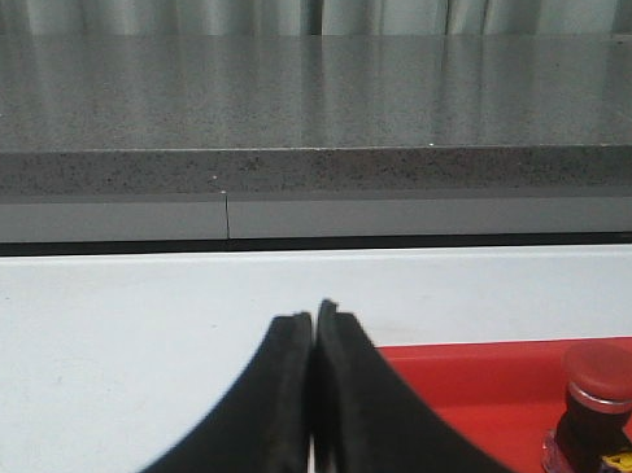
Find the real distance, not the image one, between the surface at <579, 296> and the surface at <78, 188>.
about 418 mm
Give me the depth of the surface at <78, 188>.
about 540 mm
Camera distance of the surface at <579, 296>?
about 503 mm
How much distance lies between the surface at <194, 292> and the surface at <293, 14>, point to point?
about 665 mm
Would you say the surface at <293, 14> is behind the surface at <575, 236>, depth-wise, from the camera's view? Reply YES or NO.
YES
